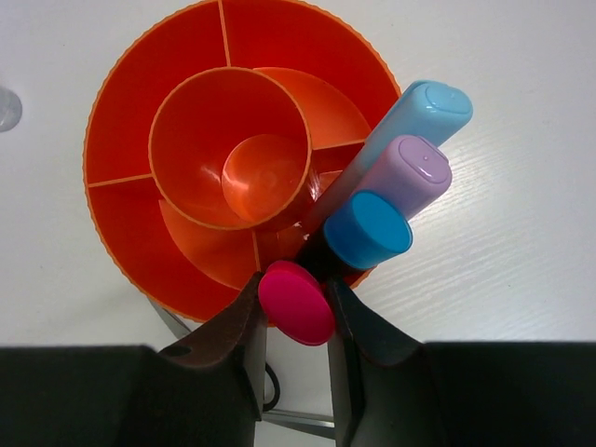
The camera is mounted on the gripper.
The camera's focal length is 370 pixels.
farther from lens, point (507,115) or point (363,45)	Point (507,115).
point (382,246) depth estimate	11.9 cm.
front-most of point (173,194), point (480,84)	Point (173,194).
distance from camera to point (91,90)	26.3 cm.
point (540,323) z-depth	24.3 cm.
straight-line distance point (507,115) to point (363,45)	14.4 cm.
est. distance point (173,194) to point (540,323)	24.5 cm.
